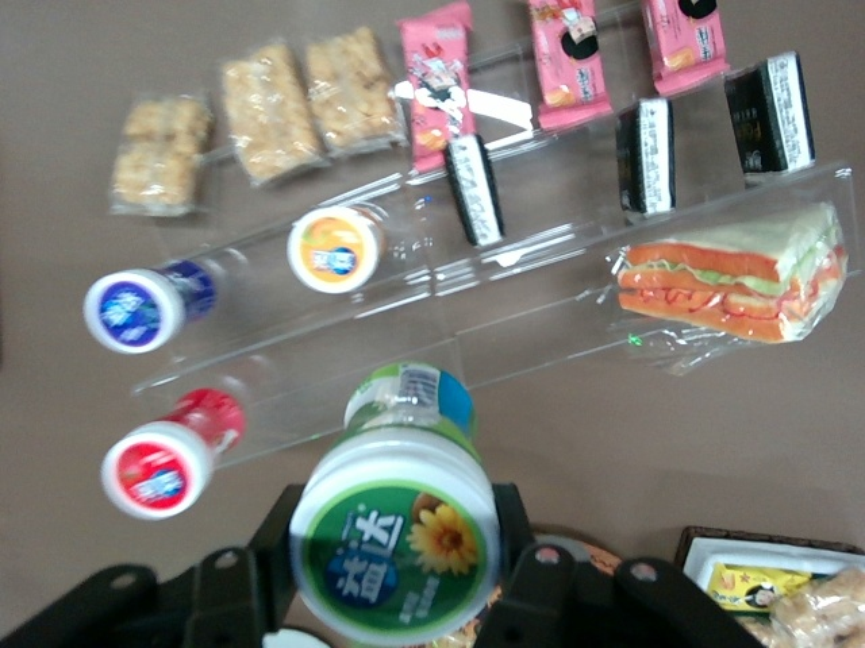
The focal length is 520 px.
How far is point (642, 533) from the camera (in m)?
0.57
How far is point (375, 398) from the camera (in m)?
0.18
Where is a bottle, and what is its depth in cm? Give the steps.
Location: (395, 520)
Opposite edges: (293, 515), (492, 495)
Size in pixels = sqrt((492 - 293)**2 + (515 - 495)**2) = 200 px
Actual size ~ 4.9 cm
Depth = focal length * actual size / size in pixels = 520 * 4.9 / 200 = 12.7 cm
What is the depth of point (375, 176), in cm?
48.5
